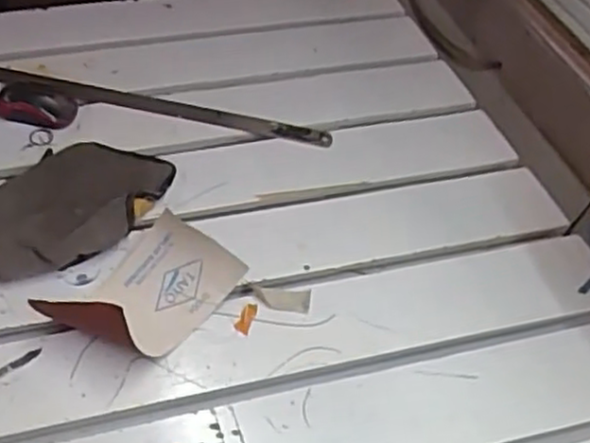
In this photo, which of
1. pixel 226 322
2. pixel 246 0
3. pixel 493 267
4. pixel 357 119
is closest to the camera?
pixel 226 322

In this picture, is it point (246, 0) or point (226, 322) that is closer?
point (226, 322)

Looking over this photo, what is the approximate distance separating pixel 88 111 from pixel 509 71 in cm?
67.2

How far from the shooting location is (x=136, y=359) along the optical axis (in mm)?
639

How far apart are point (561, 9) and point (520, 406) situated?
2.169 ft

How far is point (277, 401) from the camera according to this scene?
646 millimetres

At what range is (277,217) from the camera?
791 millimetres

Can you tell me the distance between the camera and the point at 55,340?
0.637 m

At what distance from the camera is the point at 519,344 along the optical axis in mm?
744

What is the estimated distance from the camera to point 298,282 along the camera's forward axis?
73.9cm

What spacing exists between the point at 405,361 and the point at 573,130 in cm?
66.6

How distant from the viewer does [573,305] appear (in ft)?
2.578

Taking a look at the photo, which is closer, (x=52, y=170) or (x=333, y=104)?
(x=52, y=170)

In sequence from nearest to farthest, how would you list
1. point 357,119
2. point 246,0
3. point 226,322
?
point 226,322, point 357,119, point 246,0

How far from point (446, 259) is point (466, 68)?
1.526 ft

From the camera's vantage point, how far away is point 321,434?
641 mm

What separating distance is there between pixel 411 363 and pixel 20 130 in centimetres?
49.5

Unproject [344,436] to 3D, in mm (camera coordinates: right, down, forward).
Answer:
(39, 187, 643)

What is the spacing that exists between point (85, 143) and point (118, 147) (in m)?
0.039

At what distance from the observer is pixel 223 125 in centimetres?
85.8

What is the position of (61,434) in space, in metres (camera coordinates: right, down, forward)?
(-0.201, 0.183, 0.592)

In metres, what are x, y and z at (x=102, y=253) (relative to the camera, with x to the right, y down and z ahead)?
(-0.198, 0.032, 0.705)

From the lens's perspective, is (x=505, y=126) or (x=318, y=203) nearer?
(x=318, y=203)
